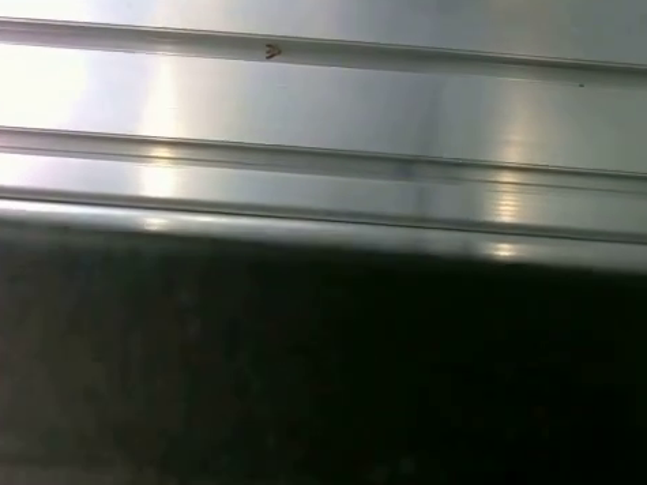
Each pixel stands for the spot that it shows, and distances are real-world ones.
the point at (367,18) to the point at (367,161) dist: 5.3 cm
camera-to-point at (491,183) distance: 20.5 cm
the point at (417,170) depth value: 20.4 cm
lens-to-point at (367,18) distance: 20.2 cm
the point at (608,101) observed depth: 20.7 cm
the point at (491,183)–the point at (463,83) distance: 3.9 cm
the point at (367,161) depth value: 20.4 cm
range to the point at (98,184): 19.7 cm
